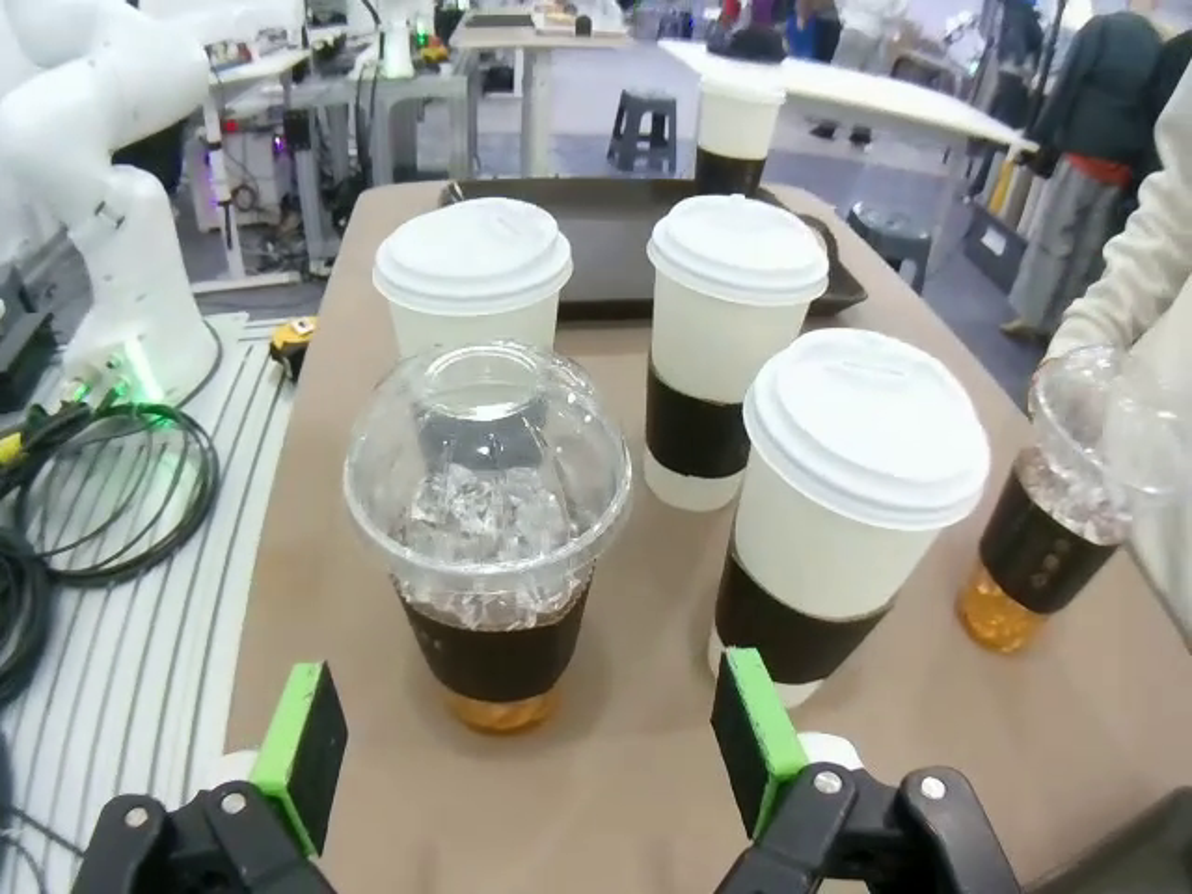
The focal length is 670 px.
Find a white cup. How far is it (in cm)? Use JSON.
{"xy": [474, 270], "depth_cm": 26.5}
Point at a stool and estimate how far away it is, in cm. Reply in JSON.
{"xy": [639, 103], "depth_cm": 327.3}
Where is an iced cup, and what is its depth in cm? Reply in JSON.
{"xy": [487, 470], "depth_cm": 17.9}
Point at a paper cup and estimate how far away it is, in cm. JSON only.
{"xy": [870, 447], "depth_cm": 19.7}
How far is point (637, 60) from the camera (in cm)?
412.8
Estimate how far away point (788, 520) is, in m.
0.220
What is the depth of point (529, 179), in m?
0.711
